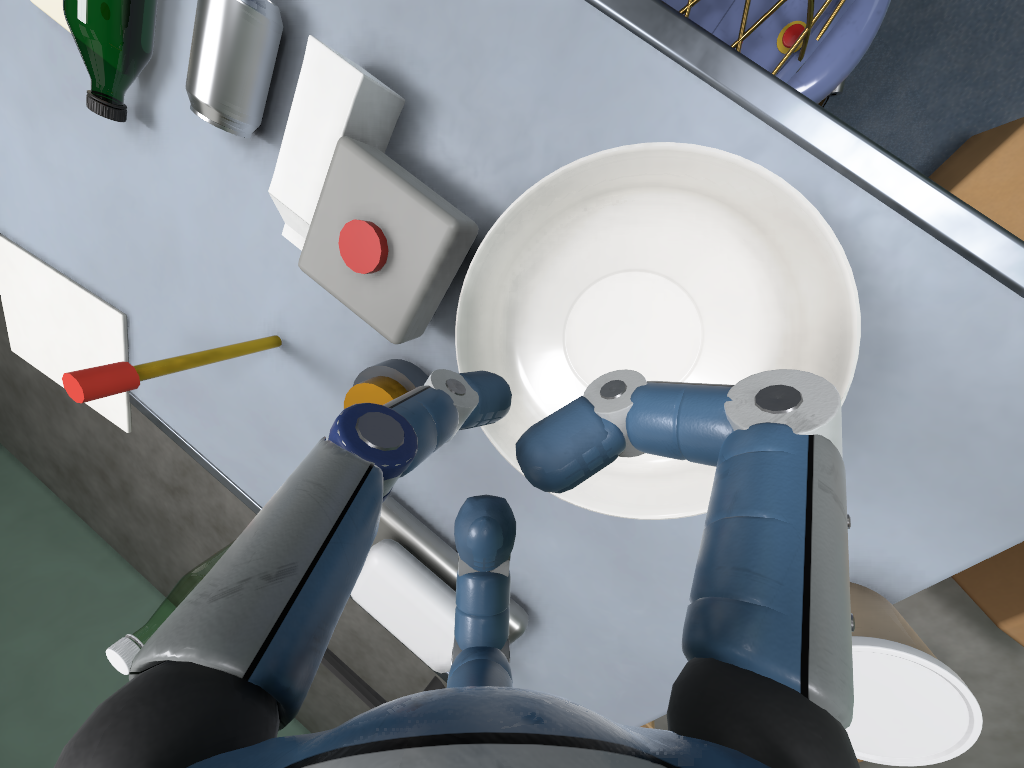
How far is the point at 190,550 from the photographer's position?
2.532 m

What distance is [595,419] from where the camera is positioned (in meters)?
0.090

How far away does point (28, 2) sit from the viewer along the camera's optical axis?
1.551 feet

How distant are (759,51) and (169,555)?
3879 millimetres

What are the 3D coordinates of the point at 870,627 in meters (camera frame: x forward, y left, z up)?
(0.309, -0.289, -0.196)

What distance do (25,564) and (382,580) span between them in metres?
3.970

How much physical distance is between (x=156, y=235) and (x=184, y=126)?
0.158m

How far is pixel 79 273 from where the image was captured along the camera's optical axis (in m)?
0.606

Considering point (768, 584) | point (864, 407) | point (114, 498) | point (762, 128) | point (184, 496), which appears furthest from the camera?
point (114, 498)

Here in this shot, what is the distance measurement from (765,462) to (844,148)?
0.332 metres

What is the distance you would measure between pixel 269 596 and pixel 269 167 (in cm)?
52.6

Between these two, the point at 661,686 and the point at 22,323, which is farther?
the point at 22,323

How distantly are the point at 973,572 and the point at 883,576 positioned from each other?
1009 mm

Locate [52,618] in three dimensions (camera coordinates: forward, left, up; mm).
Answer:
(2510, 3014, -1538)

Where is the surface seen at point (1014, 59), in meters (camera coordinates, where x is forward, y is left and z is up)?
(0.758, -0.995, 0.643)

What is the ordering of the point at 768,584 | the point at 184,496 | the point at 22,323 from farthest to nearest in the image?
the point at 184,496 > the point at 22,323 > the point at 768,584

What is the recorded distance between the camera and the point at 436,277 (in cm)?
33.1

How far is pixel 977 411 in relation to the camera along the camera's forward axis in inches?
11.38

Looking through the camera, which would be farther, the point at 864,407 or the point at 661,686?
the point at 661,686

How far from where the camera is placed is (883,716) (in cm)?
30.5

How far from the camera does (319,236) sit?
0.347 m

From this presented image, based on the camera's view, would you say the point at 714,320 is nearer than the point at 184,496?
Yes

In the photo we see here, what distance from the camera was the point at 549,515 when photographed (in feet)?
1.471
